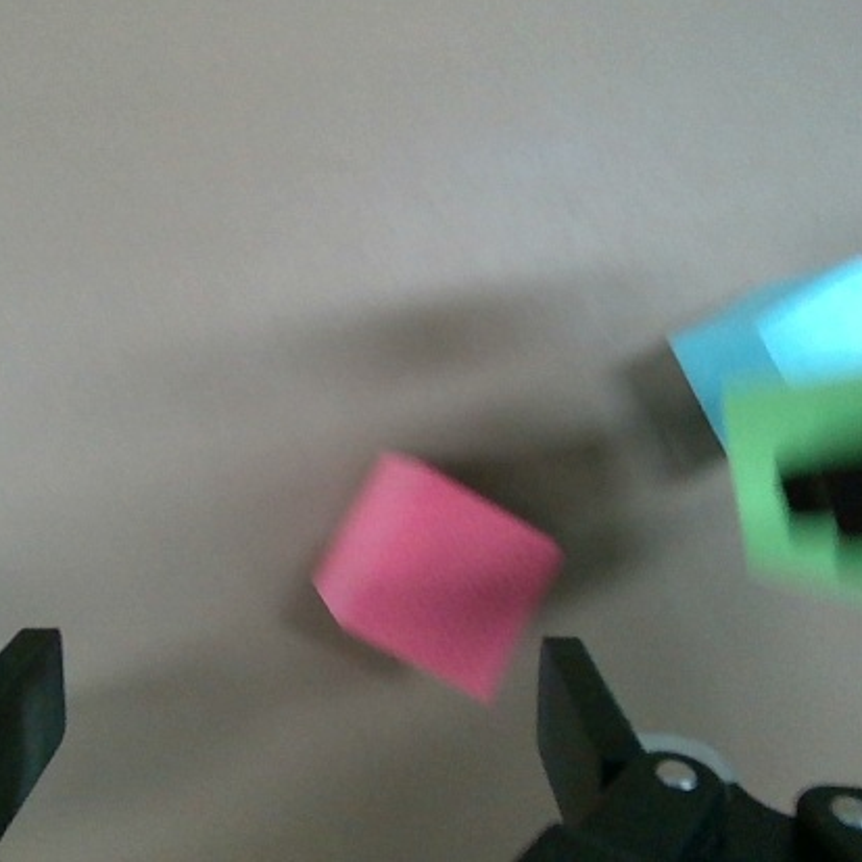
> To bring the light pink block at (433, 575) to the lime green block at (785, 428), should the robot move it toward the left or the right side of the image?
Right
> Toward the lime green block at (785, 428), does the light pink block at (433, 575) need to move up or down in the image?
Up
